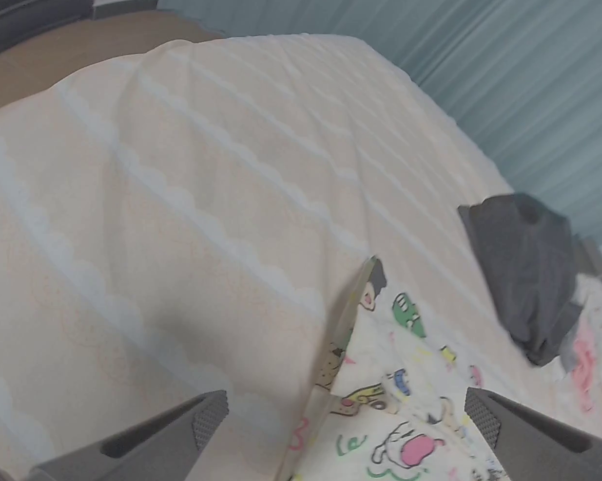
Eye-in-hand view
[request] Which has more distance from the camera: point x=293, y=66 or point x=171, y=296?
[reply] Point x=293, y=66.
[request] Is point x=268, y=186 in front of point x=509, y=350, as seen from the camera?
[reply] Yes.
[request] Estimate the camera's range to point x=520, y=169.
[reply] Roughly 1.096 m.
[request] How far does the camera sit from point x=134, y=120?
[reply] Roughly 0.186 m.
